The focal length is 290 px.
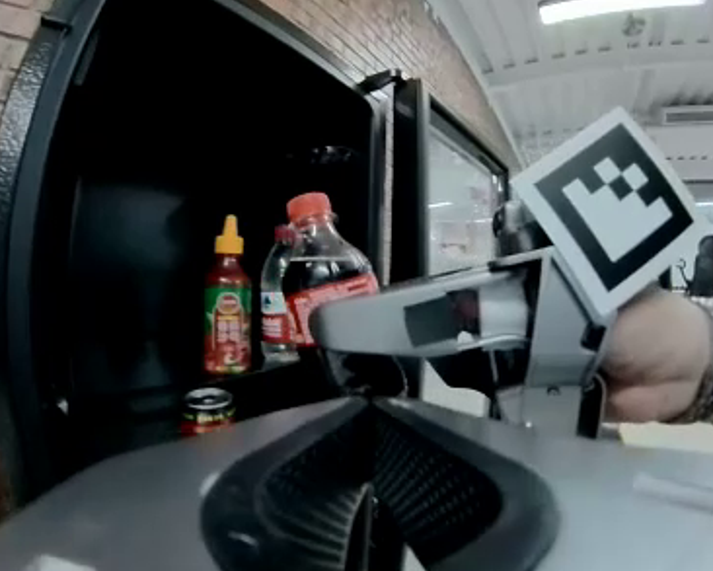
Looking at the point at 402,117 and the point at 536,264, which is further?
the point at 402,117

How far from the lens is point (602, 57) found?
1.79 meters

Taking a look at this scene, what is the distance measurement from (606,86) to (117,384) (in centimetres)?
420.9

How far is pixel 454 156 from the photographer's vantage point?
435mm

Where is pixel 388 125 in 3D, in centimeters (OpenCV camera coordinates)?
(4.3, -21.5, 36.2)

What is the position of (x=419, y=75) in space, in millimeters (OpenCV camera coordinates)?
(318, -1051, 1244)

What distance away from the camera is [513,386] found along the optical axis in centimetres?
13.6

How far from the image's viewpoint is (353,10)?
830 mm

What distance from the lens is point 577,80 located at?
219.1 centimetres

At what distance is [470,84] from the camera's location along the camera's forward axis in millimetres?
1934

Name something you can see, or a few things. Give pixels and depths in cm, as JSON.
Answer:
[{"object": "small can", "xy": [209, 412], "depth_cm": 27.6}]

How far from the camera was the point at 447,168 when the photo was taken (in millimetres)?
420

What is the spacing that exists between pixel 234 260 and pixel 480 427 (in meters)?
0.30

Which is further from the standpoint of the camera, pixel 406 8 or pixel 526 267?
pixel 406 8

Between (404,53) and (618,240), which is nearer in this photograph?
(618,240)

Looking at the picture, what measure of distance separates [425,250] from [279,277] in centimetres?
18.2

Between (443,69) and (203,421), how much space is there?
201.4cm

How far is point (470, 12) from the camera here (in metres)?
1.69
